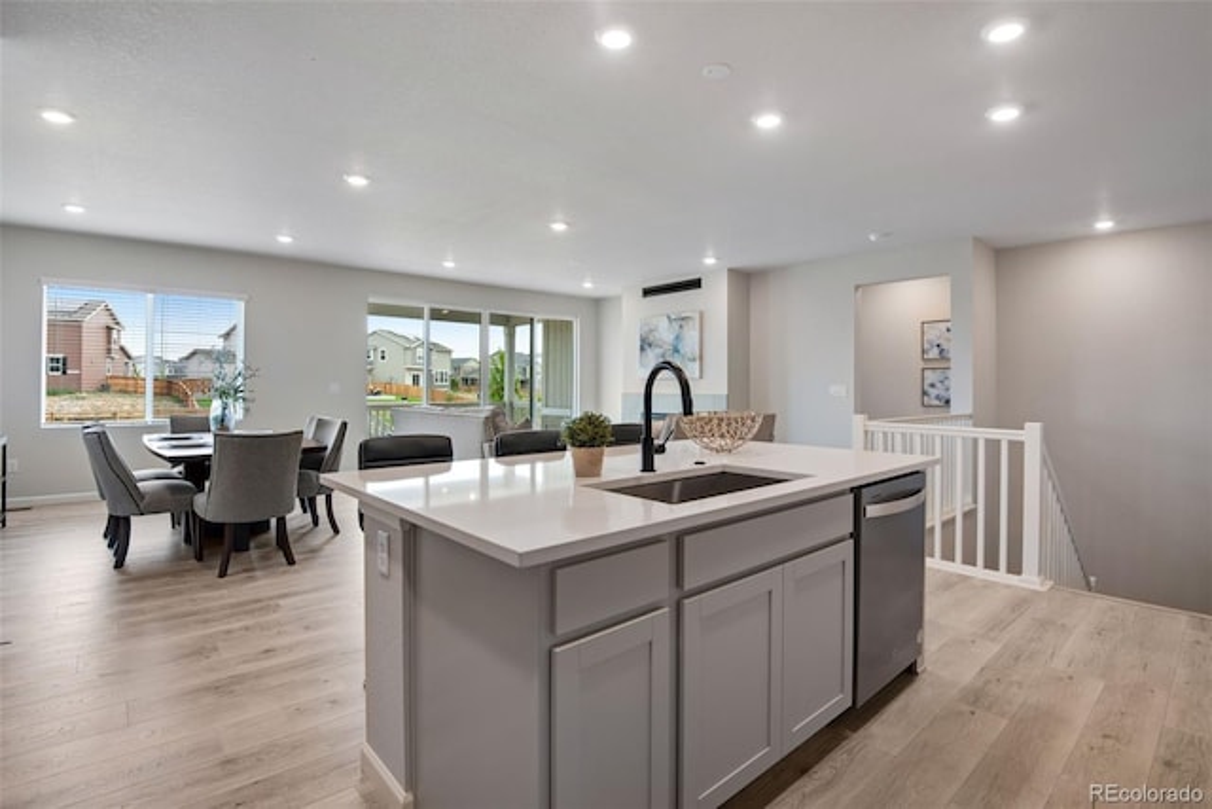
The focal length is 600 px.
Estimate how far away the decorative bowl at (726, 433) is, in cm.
240.4
